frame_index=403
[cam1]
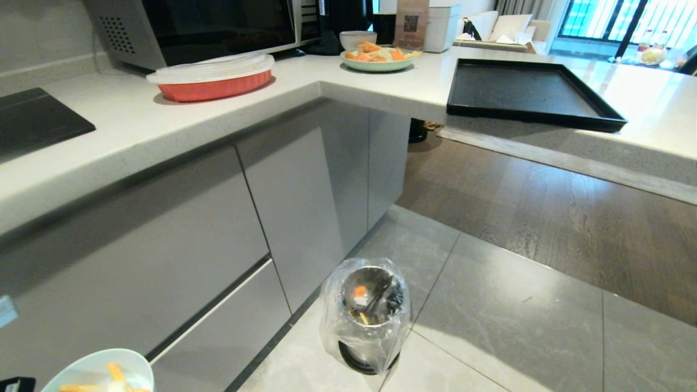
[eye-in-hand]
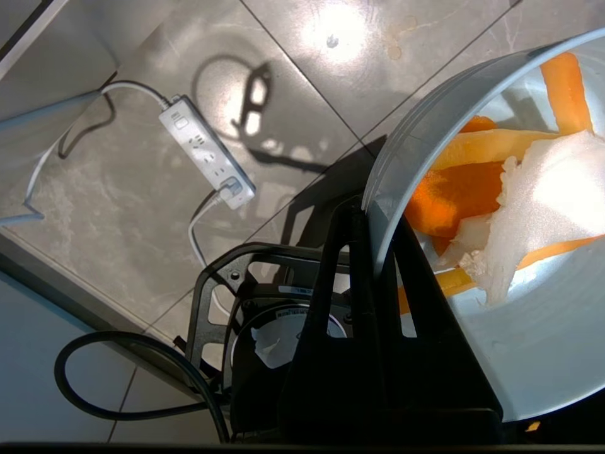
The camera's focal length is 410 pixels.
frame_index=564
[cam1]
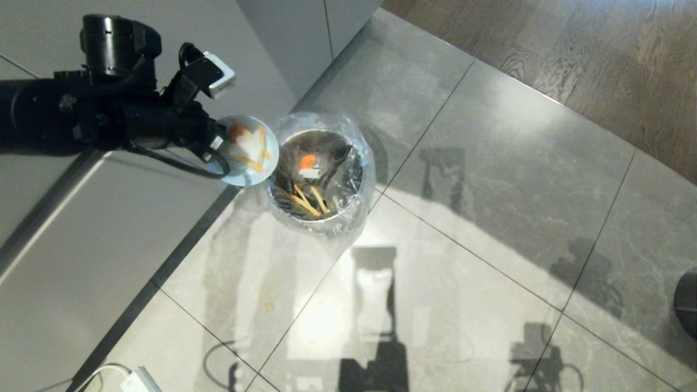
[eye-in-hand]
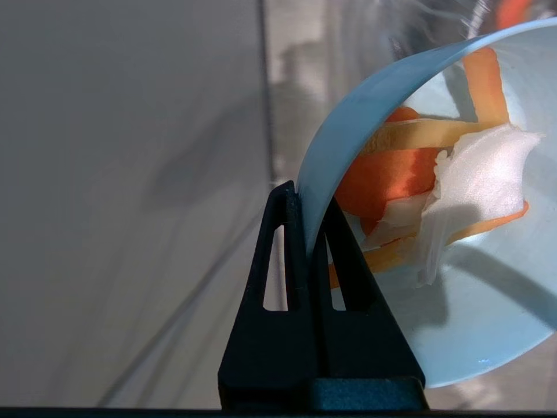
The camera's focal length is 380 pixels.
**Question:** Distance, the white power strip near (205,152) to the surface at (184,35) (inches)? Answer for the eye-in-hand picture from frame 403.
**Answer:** 8 in or so.

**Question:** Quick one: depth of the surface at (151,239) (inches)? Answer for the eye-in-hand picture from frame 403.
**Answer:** Depth: 33 in.

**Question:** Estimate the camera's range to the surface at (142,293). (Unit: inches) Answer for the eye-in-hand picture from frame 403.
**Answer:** It's about 35 in away.

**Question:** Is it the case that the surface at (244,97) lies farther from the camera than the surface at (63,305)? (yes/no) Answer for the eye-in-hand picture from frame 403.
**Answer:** no

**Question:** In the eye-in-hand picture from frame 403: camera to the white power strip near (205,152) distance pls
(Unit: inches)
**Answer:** Its depth is about 29 in.

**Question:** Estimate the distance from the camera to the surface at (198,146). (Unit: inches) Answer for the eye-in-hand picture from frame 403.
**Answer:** Roughly 29 in.

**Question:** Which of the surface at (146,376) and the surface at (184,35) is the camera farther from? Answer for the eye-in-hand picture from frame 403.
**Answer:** That would be the surface at (146,376).

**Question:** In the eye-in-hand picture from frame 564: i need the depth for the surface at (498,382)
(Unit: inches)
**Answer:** The camera is 21 in from the surface at (498,382).

